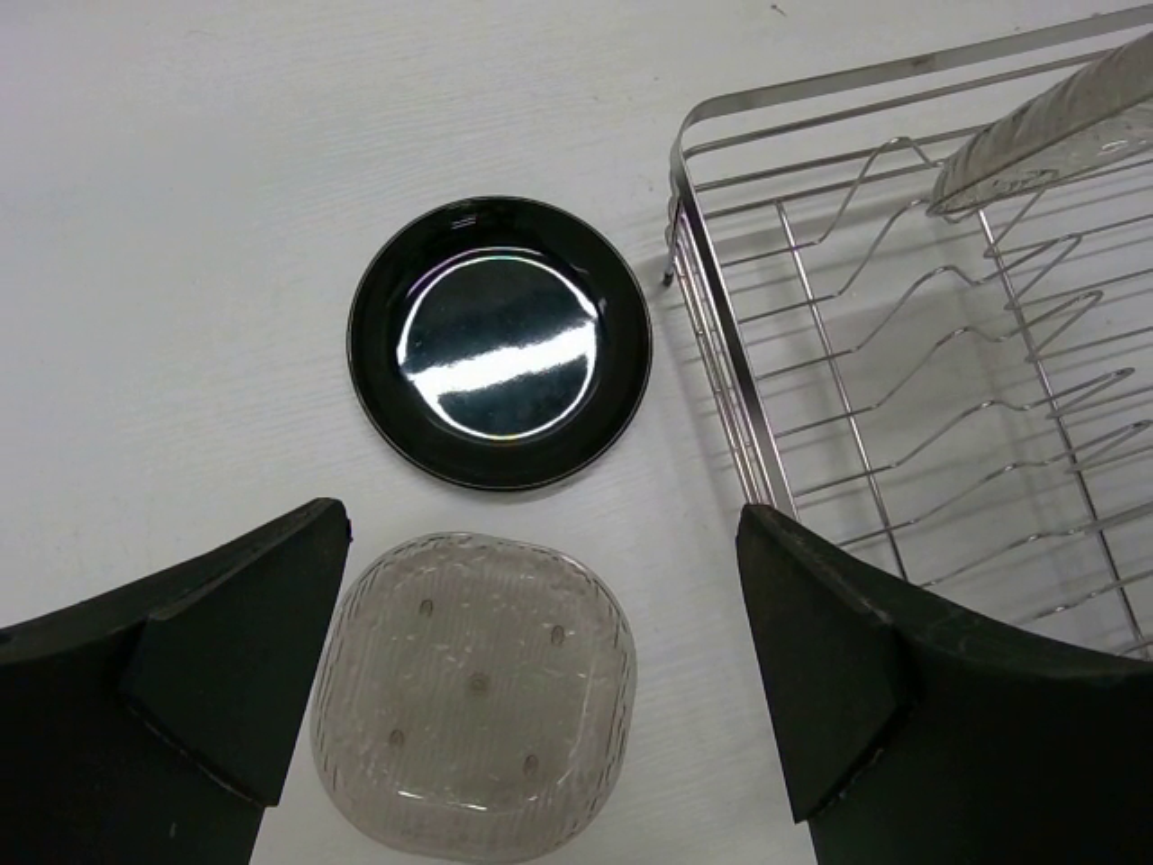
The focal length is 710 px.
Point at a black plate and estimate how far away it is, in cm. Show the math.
Pixel: (499, 343)
Edge pixels: (348, 344), (651, 344)
Span in the image = 651 - 348 = 303 px
Real span ~ 15.0 cm
Depth = focal length * real span / span in the image = 710 * 15.0 / 303 = 35.1 cm
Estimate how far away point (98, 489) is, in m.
0.341
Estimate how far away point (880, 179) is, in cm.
39.8
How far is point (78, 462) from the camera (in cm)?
34.1
